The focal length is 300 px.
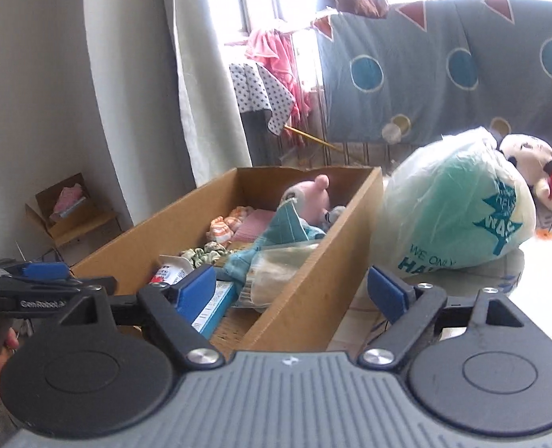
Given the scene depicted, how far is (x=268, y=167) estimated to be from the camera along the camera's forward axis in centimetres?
53.1

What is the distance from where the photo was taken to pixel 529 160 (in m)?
0.339

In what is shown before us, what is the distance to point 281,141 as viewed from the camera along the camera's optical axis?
1.897 meters

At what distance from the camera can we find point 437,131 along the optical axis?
1.296 m

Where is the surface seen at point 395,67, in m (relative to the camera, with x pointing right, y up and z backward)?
(0.616, 0.805, -1.293)

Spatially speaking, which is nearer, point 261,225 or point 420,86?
point 261,225

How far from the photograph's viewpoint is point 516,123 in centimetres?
99.4

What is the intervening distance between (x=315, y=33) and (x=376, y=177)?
1545 mm

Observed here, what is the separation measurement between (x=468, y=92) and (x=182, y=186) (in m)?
1.344

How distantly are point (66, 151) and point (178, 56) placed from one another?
2.348ft

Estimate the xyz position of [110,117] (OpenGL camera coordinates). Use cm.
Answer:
(-52.2, 32.0, -78.0)

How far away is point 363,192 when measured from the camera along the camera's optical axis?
1.123 ft

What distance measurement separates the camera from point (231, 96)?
0.961m

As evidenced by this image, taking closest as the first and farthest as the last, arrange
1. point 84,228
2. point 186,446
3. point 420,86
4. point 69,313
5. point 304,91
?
point 186,446
point 69,313
point 84,228
point 420,86
point 304,91

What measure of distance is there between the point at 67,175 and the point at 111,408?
1394 millimetres

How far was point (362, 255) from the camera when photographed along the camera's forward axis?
1.129ft

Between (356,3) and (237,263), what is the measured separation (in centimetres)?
111.1

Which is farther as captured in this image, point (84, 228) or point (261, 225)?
point (84, 228)

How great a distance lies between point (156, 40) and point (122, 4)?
0.637ft

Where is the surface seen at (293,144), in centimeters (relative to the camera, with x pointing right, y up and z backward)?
(11.8, 53.0, -194.2)

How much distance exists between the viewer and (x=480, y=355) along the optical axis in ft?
0.167

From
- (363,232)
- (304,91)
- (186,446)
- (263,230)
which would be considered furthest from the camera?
(304,91)

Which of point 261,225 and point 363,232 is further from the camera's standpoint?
point 261,225
